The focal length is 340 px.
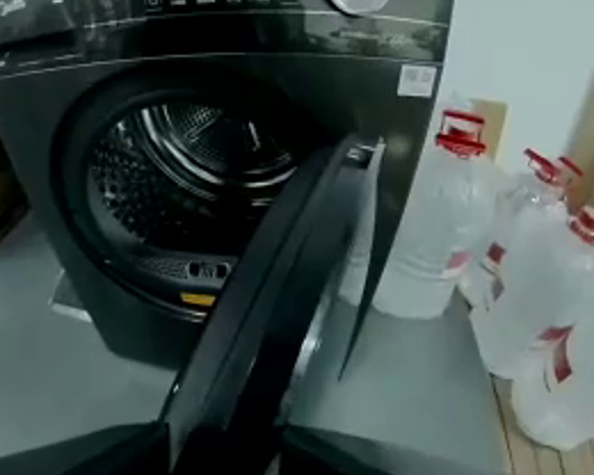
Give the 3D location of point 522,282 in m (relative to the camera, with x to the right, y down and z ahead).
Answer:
(0.564, 0.103, 0.813)

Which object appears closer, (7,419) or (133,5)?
(133,5)

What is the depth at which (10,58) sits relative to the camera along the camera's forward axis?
0.304 m

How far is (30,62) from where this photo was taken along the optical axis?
0.310 meters

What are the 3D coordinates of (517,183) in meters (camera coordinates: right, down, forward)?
(0.644, -0.158, 0.957)

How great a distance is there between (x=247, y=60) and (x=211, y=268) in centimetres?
36.7

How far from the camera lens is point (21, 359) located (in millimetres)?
698

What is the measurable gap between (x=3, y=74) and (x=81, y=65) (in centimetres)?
12.7

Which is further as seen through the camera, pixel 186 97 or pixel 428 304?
pixel 428 304

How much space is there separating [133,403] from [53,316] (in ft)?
1.254

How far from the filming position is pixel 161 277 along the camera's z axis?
1.892 ft

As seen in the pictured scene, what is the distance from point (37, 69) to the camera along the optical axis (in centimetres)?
31.6

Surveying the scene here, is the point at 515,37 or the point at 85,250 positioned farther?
the point at 515,37

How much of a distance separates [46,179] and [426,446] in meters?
0.920

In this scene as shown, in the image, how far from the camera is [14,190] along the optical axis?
3.472 ft

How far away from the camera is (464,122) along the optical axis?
0.787 m

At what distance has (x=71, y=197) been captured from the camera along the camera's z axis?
0.455m

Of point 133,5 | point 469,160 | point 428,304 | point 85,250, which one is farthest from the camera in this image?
point 428,304

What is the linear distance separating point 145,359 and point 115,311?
0.183 m

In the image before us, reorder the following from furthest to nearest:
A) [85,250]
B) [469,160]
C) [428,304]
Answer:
[428,304]
[469,160]
[85,250]

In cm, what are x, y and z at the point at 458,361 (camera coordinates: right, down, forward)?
(43.9, 32.4, 88.0)

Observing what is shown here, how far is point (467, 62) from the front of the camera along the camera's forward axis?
3.339ft

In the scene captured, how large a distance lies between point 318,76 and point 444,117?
577 mm
